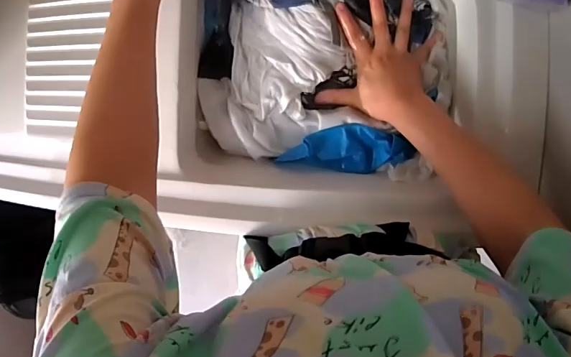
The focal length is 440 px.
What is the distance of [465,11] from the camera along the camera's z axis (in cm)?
48.7

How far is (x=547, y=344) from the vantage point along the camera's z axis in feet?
0.78

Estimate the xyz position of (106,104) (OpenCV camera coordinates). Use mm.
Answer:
(-155, -63, 357)

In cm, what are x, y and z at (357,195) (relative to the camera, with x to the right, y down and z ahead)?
(9.0, 2.2, 55.0)

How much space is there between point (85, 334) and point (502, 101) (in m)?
0.49

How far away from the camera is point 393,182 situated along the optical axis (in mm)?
555

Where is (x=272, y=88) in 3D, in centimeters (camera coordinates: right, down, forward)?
(-1.6, -11.7, 57.1)

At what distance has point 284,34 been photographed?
550 mm

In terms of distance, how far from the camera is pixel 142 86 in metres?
0.38

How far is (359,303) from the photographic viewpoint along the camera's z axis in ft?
0.97

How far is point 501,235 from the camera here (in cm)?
40.4

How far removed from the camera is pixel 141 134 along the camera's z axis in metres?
0.38

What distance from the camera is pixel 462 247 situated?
494mm
